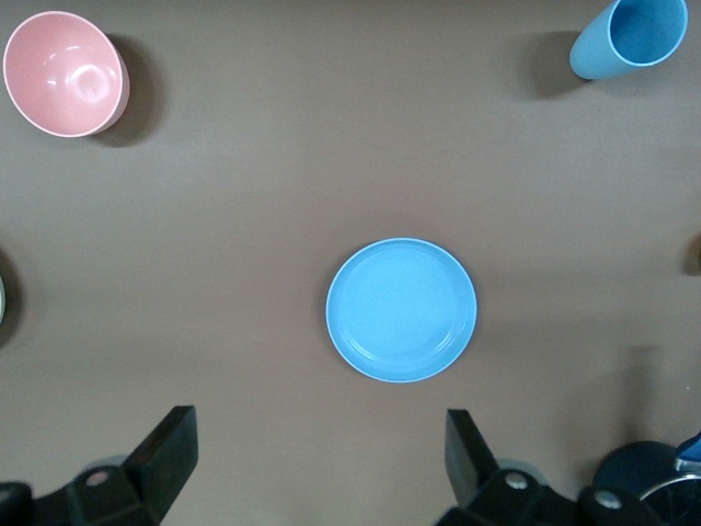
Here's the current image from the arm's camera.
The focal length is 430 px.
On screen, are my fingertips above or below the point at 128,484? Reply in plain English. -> In the frame, the fingertips are above the point at 128,484.
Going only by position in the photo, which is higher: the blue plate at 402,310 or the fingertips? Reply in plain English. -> In the photo, the blue plate at 402,310 appears higher than the fingertips.
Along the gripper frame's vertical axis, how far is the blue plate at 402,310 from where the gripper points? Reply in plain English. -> The gripper should go 0.050 m down.
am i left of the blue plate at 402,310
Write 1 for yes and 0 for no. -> 1
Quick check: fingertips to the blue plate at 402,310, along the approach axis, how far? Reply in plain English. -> Around 0.407 m forward.
